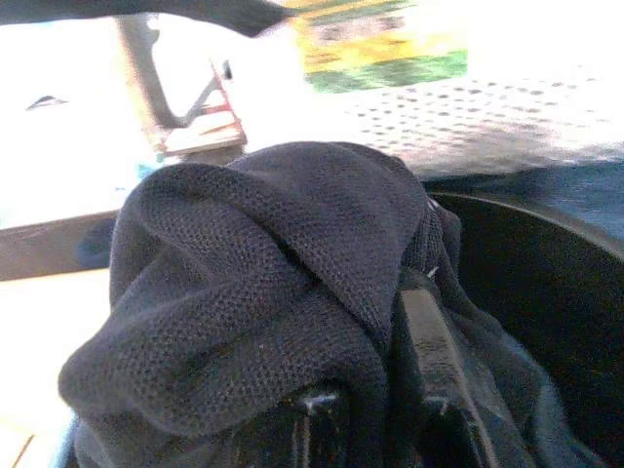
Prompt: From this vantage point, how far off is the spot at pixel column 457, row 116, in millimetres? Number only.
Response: 232

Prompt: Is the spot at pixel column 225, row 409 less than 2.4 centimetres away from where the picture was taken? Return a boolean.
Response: false

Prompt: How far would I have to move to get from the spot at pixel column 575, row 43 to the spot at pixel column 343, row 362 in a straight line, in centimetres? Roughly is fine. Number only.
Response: 21

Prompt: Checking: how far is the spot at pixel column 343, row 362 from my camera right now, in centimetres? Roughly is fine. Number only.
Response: 6

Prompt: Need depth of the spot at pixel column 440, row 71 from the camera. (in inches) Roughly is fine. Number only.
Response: 8

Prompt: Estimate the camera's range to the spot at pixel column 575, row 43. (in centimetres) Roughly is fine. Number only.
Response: 19

